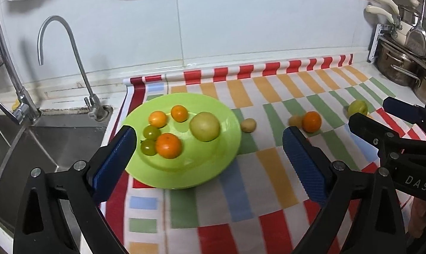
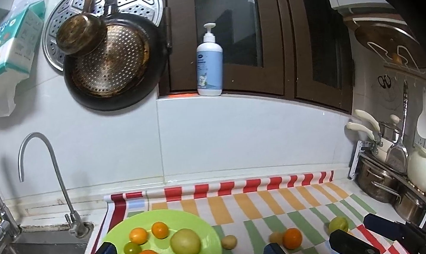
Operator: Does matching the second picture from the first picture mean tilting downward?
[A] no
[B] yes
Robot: A
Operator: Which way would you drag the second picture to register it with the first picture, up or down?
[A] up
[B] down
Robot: A
